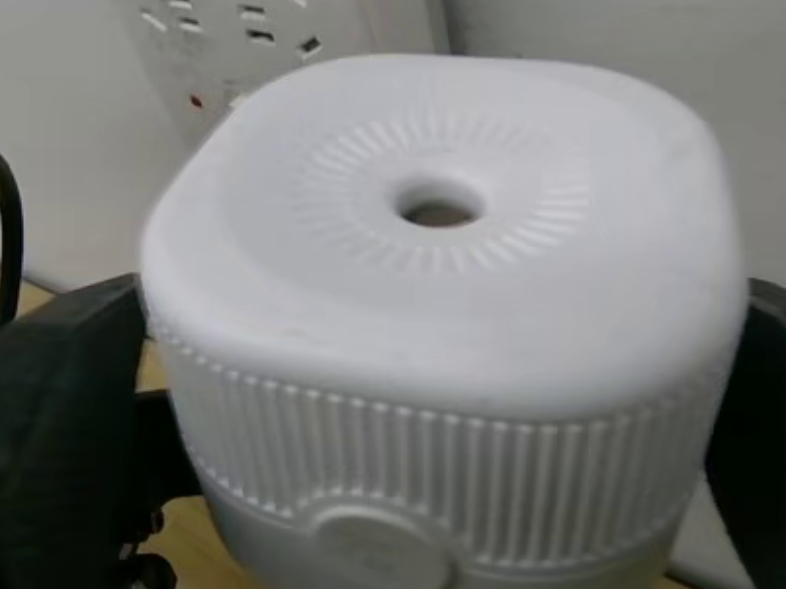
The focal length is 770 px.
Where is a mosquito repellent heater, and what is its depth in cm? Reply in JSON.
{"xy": [448, 331], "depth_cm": 6.4}
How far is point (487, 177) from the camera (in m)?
0.083
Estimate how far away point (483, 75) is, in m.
0.098
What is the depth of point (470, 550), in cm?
7.0
